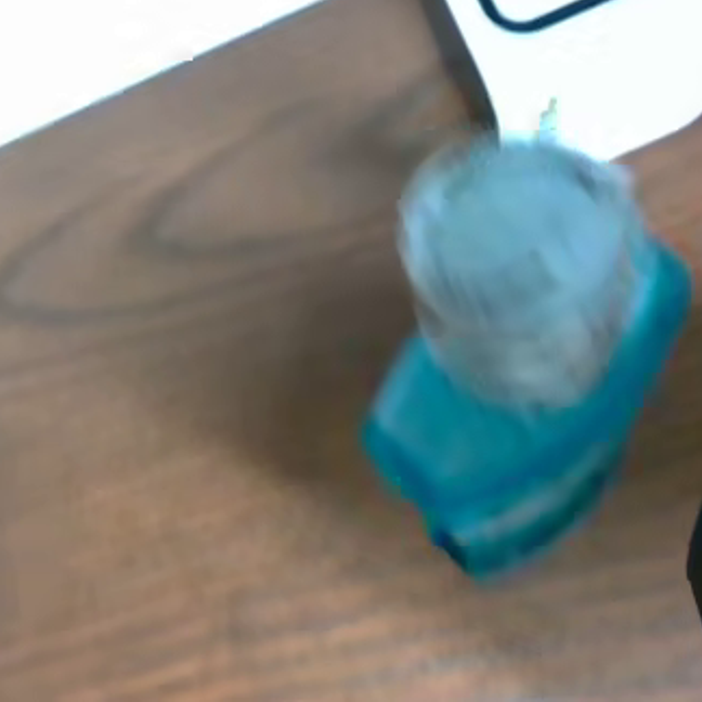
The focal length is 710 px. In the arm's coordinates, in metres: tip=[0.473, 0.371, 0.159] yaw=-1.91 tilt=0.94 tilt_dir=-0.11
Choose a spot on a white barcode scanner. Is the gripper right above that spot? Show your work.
White barcode scanner: at (579, 1)
Where the gripper would land: (470, 629)
Gap right in the image ≈ 0.062 m
Gap up in the image ≈ 0.191 m
Image right, in the arm's axes = (cos(yaw), sin(yaw)) = (cos(-1.91), sin(-1.91)) = (-0.333, -0.943)
Image up, in the arm's axes = (-sin(yaw), cos(yaw)) = (0.943, -0.333)
Move = gap right × image right + gap up × image up = 0.062 × (-0.333, -0.943) + 0.191 × (0.943, -0.333) = (0.159, -0.122) m
Goal = tip + move = (0.473, 0.371) + (0.159, -0.122) = (0.632, 0.249) m
Length of the move = √(0.159² + (-0.122)²) = 0.200 m
Lined up (within 0.02 m)? 0.200 ≥ 0.02, so no
